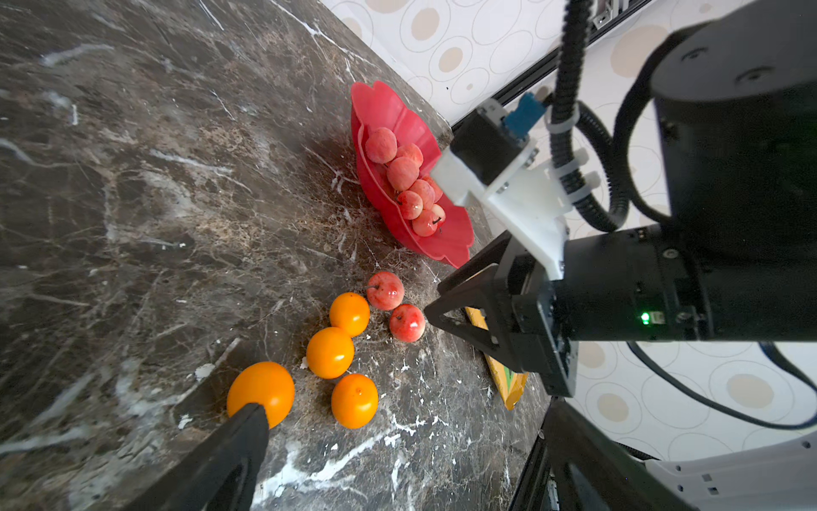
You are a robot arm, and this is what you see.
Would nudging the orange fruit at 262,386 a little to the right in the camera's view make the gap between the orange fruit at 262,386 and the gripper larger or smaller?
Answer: Smaller.
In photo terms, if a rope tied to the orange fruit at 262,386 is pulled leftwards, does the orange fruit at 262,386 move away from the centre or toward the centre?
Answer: Away from the centre.
